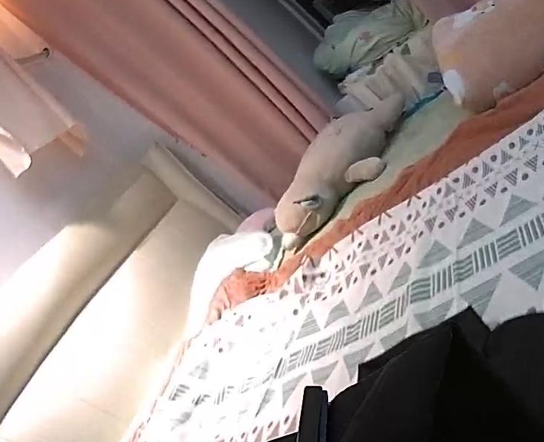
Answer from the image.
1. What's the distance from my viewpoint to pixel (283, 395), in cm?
80 centimetres.
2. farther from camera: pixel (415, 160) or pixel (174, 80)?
Pixel (174, 80).
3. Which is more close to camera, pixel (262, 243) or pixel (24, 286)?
Pixel (24, 286).
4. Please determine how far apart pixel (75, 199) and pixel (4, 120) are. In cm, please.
47 centimetres.
